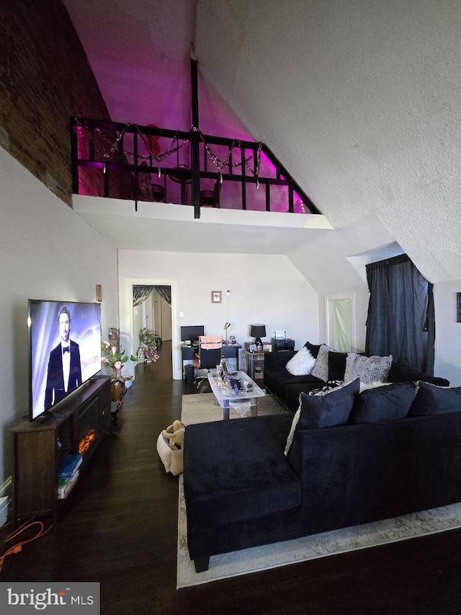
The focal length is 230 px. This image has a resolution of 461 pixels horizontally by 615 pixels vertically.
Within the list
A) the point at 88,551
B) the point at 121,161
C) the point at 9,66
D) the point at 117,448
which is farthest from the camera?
the point at 121,161

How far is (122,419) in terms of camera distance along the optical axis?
3.13 meters

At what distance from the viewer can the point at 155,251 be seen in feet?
15.7

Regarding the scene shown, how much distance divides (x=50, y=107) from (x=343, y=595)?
4417mm

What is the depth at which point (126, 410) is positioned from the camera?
11.2ft

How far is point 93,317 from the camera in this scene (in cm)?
275

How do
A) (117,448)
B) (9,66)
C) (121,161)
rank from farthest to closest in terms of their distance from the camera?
1. (121,161)
2. (117,448)
3. (9,66)

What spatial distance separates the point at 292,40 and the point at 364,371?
11.3ft

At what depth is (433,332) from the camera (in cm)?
283

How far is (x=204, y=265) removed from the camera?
197 inches

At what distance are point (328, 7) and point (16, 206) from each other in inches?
109

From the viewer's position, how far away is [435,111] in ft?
5.42

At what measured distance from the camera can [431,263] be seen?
8.73 feet

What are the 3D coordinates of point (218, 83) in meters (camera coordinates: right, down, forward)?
(-0.17, -3.19, 3.29)

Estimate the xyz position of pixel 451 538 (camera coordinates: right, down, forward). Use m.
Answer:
(1.43, 1.49, 1.48)

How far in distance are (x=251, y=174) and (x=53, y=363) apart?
388 cm

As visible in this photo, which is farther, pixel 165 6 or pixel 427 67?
pixel 165 6

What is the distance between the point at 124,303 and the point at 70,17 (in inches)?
153

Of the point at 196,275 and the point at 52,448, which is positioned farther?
the point at 196,275

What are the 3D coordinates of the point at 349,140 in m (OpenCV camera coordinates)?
(1.17, -1.64, 2.26)

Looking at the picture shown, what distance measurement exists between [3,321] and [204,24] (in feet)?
12.4

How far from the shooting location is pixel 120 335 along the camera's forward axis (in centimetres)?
465

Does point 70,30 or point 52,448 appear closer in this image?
point 52,448
